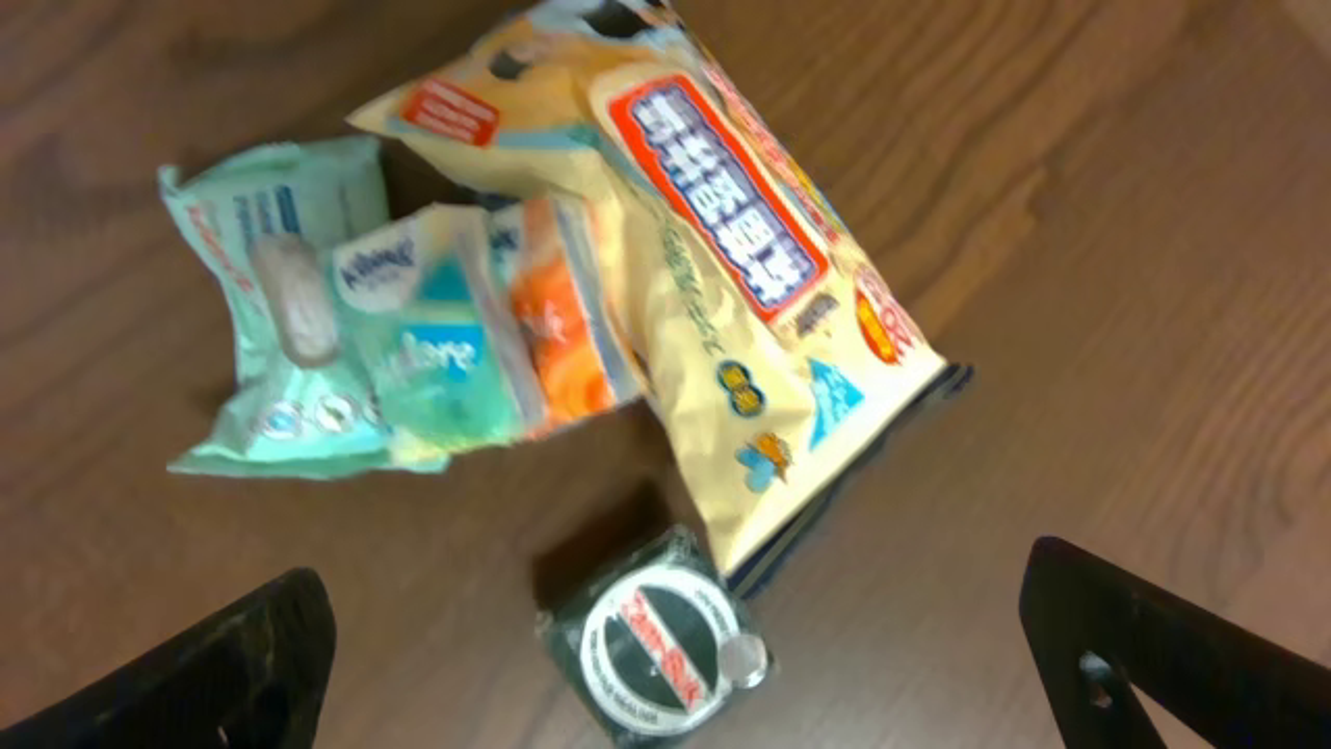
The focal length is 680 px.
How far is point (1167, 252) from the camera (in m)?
0.305
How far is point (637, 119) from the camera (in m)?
0.214
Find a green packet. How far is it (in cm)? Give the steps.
Position in the image: (288, 198)
Endpoints: (286, 144), (309, 476)
Span in the image = √((309 − 286)² + (476 − 144)²) = 333 px
Physical span ≈ 11.7 cm
Distance from the camera = focal length × physical span ÷ span in the image = 680 × 11.7 ÷ 333 = 23.9 cm
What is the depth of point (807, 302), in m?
0.227
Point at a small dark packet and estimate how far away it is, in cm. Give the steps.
Position in the image: (654, 643)
Endpoints: (580, 698), (729, 595)
Span in the image = √((729 − 580)² + (698 − 595)²) = 181 px
Physical span ≈ 6.3 cm
Distance from the camera = focal length × physical span ÷ span in the image = 680 × 6.3 ÷ 181 = 23.7 cm
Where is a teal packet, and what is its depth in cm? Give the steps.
Position in the image: (431, 331)
Endpoints: (398, 223), (469, 447)
Span in the image = √((469 − 398)² + (447 − 223)²) = 235 px
Physical span ≈ 7.2 cm
Distance from the camera = focal length × physical span ÷ span in the image = 680 × 7.2 ÷ 235 = 20.8 cm
